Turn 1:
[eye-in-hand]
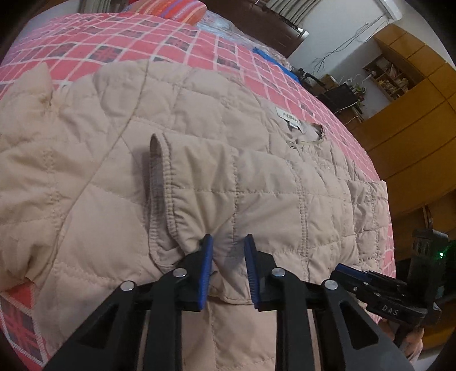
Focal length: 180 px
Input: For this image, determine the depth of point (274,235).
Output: 126 mm
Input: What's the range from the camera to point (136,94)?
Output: 128 mm
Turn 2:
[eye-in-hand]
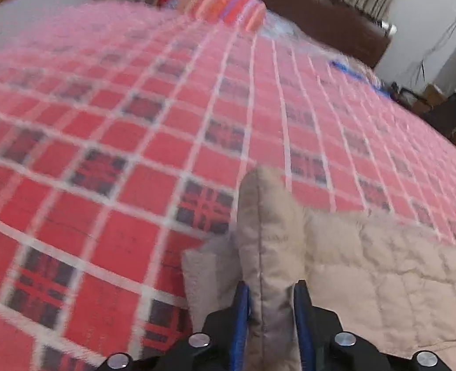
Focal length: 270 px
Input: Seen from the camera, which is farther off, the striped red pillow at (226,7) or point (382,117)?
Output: the striped red pillow at (226,7)
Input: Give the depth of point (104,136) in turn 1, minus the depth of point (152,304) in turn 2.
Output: -45 mm
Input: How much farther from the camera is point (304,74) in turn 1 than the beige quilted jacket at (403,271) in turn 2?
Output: 1683 mm
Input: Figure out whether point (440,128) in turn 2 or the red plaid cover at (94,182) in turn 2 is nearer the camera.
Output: the red plaid cover at (94,182) in turn 2
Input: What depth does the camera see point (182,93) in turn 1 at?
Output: 155 mm
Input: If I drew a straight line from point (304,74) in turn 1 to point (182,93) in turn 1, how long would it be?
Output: 2552 mm
